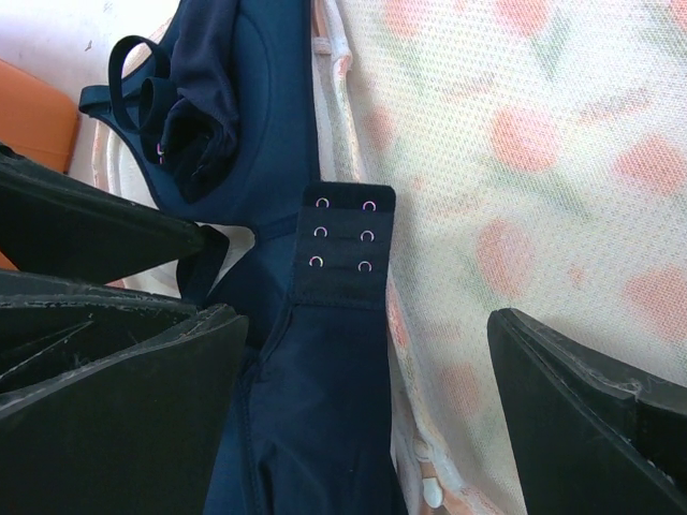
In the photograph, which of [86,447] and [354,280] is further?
[354,280]

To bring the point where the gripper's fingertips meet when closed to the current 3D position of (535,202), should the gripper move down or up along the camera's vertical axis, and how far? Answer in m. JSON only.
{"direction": "up", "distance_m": 0.038}

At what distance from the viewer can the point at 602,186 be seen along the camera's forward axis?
15.0 cm

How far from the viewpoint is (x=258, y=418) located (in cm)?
18.3

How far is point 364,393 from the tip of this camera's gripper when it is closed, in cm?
3.9

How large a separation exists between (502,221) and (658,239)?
5.1cm

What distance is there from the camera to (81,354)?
16.6cm

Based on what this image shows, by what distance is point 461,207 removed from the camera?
182 mm

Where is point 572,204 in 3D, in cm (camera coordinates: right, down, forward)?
(7.9, -1.8, 15.6)

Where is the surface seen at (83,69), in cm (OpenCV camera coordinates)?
(-22.1, -16.1, 40.8)

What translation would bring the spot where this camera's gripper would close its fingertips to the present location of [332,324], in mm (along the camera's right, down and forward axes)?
(-11, 7, 29)

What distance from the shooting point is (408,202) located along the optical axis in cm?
19.7

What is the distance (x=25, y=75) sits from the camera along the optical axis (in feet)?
1.21

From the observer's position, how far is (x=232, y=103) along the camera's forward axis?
0.22 meters

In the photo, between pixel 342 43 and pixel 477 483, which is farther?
pixel 342 43

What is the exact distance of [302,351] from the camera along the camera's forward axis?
178 millimetres

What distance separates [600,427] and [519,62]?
0.466 ft

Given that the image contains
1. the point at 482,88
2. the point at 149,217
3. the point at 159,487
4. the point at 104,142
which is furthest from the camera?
the point at 104,142

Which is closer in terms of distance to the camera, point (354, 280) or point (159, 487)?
point (159, 487)

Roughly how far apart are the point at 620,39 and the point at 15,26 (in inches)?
23.83

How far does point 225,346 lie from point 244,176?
0.10m

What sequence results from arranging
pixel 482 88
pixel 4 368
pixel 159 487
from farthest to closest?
1. pixel 482 88
2. pixel 4 368
3. pixel 159 487

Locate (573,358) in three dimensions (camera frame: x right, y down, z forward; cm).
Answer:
(4.8, 2.1, 9.3)

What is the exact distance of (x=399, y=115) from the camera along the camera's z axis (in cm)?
20.3

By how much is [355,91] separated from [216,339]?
0.464 feet

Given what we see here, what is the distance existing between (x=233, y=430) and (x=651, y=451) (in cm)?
16.3

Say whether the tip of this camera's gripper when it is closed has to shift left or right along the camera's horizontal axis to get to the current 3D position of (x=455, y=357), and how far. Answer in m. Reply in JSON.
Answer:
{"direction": "right", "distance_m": 0.037}
